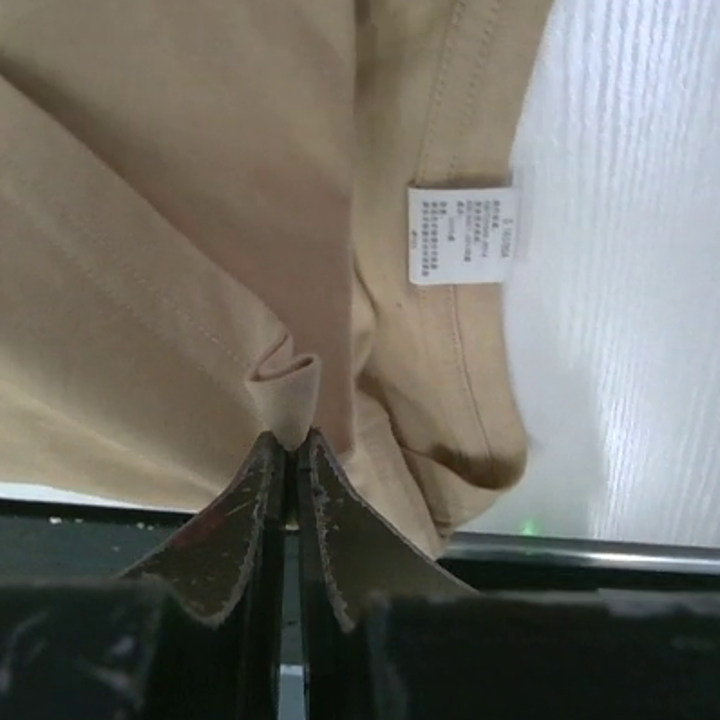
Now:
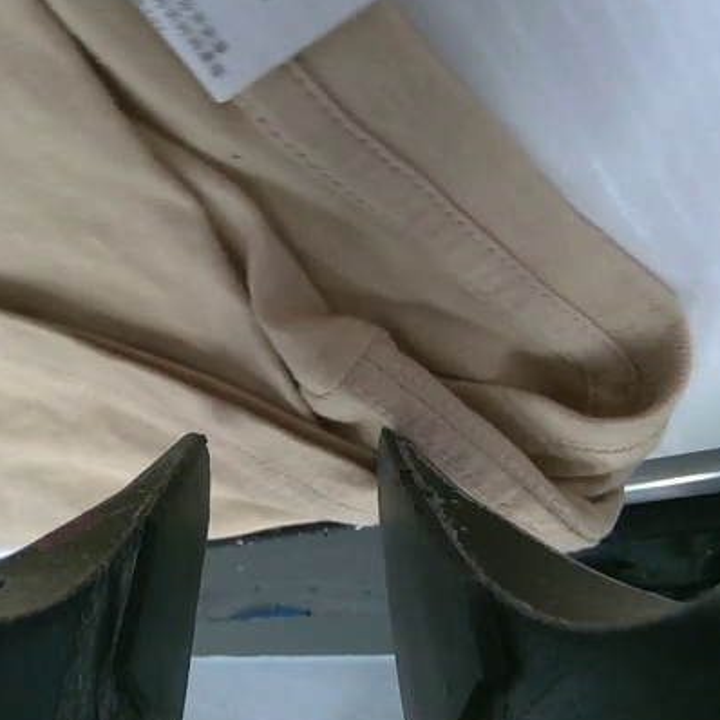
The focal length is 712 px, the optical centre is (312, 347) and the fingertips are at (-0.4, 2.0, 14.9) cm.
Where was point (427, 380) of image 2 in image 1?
[395, 446]
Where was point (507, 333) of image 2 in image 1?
[443, 431]
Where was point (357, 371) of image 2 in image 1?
[370, 430]
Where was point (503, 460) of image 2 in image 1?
[416, 502]
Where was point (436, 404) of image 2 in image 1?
[395, 455]
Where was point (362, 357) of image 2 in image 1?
[376, 424]
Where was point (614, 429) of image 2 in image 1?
[475, 496]
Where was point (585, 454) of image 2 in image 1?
[453, 509]
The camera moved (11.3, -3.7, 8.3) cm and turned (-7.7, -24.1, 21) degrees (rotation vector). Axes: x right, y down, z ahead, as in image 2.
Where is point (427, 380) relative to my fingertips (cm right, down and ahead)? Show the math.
Match in image 1: (395, 446)
Lens distortion: small
Corrected for the turn = (395, 446) rotated by (7.7, 24.1, -21) degrees = (745, 256)
Parallax in x = 745 − 427 = 318 px
Pixels from centre = 745 − 312 = 433 px
Depth = (focal length × move right − pixels from centre × move ahead) ÷ parallax = (712 × 11.3 − 433 × 8.3) ÷ 318 = (8045.6 − 3593.9) ÷ 318 = 4451.7 ÷ 318 = 14.0 cm
Right of the camera = (x − centre x) × depth ÷ focal length = (427 − 312) × 14.0 ÷ 712 = 2.3 cm
Down from the camera = (y − centre y) × depth ÷ focal length = (380 − 347) × 14.0 ÷ 712 = 0.6 cm
From the fingertips = (right, down, depth) − fingertips = (2.3, 0.6, 14.0) − (-0.4, 2.0, 14.9) = (2.7, -1.4, -0.9) cm
Between the fingers? maybe
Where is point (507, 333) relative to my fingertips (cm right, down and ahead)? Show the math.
Match in image 1: (443, 431)
Lens distortion: small
Corrected for the turn = (443, 431) rotated by (7.7, 24.1, -21) degrees = (802, 218)
Parallax in x = 802 − 507 = 295 px
Pixels from centre = 802 − 312 = 490 px
Depth = (focal length × move right − pixels from centre × move ahead) ÷ parallax = (712 × 11.3 − 490 × 8.3) ÷ 295 = (8045.6 − 4067) ÷ 295 = 3978.6 ÷ 295 = 13.5 cm
Right of the camera = (x − centre x) × depth ÷ focal length = (507 − 312) × 13.5 ÷ 712 = 3.7 cm
Down from the camera = (y − centre y) × depth ÷ focal length = (333 − 347) × 13.5 ÷ 712 = -0.3 cm
From the fingertips = (right, down, depth) − fingertips = (3.7, -0.3, 13.5) − (-0.4, 2.0, 14.9) = (4.1, -2.3, -1.4) cm
Between the fingers? no
